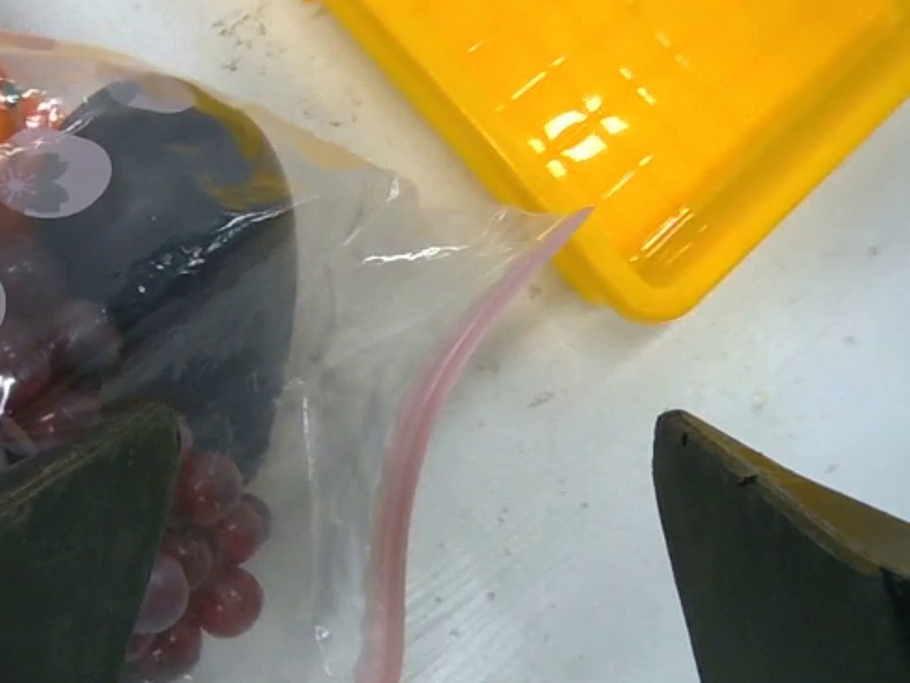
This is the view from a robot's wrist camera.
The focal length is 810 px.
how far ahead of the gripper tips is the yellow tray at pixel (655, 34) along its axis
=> Approx. 25.1 centimeters
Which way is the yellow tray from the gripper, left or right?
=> Right
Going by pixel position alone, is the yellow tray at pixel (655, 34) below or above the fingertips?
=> Above
